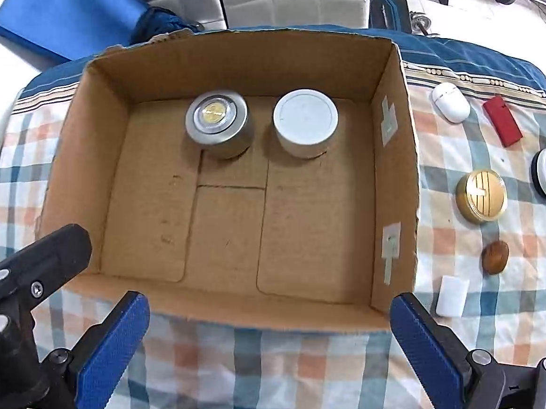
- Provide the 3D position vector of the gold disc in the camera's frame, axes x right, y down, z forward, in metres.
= 0.242, -0.016, 0.263
